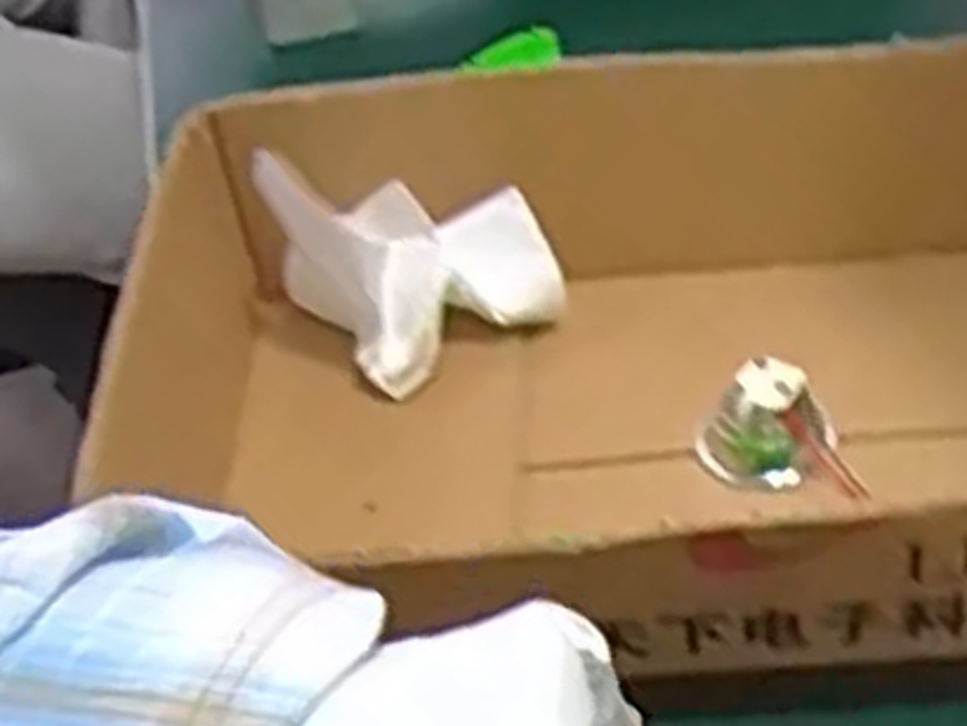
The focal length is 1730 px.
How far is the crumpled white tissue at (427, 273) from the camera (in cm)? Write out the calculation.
Edges: (282, 273), (564, 275)
Real size ≈ 9.5 cm
Apparent size = √((564 - 282)² + (275 - 273)²) = 282 px
Distance = focal length × real size / apparent size = 1730 × 9.5 / 282 = 58.3 cm
